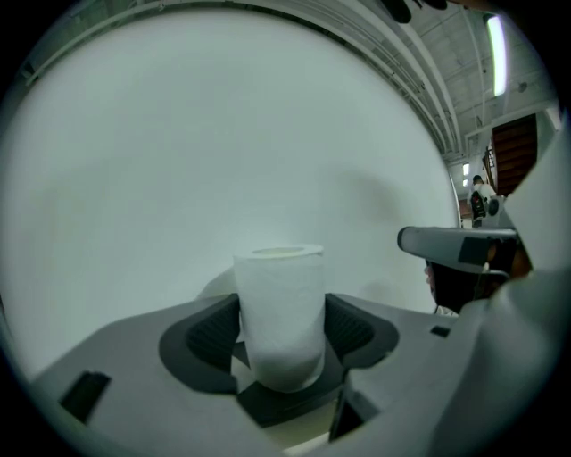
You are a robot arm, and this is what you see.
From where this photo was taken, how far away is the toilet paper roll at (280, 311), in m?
0.066

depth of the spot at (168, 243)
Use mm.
108

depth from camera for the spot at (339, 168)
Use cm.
19.6

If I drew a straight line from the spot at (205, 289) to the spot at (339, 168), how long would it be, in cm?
24.3

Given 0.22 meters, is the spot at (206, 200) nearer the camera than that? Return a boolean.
true

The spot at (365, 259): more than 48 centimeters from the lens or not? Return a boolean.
false

